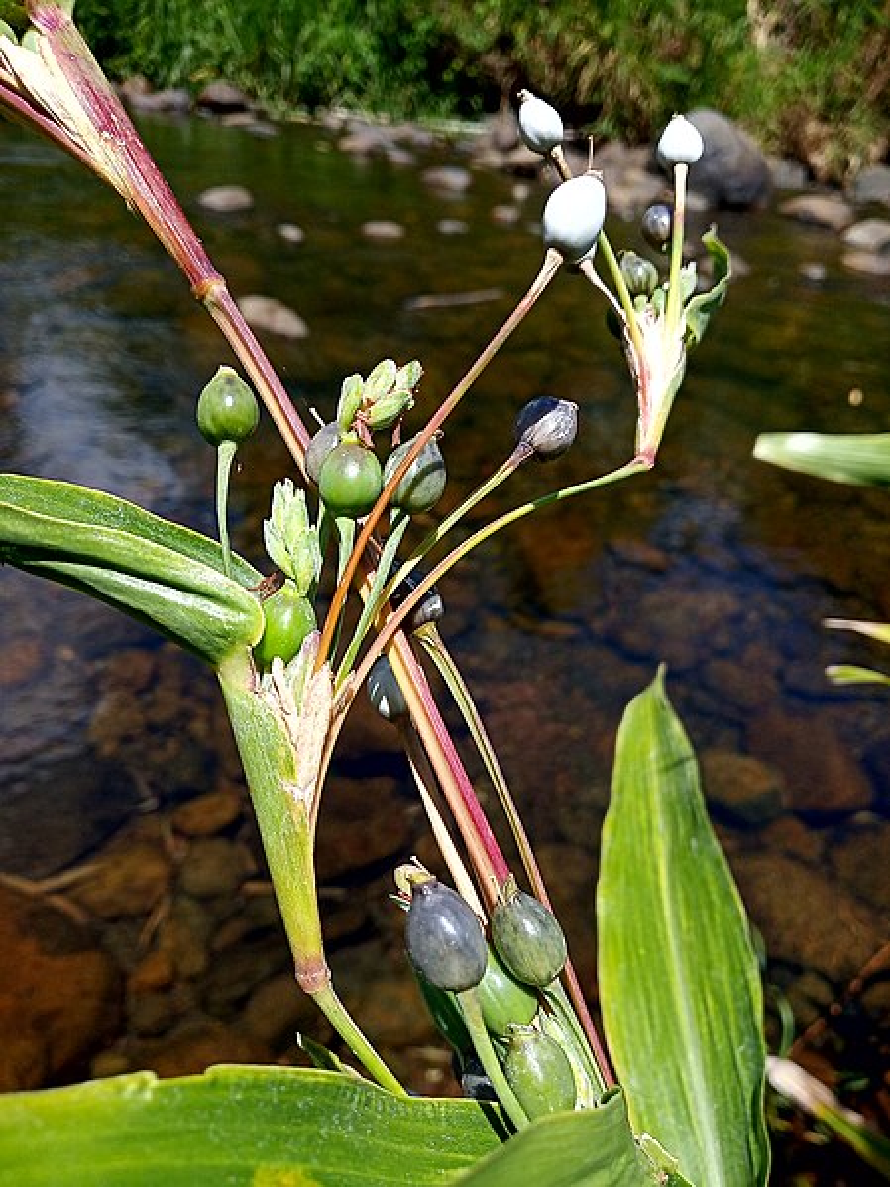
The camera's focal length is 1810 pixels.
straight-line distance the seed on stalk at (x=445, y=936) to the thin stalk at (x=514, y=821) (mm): 19
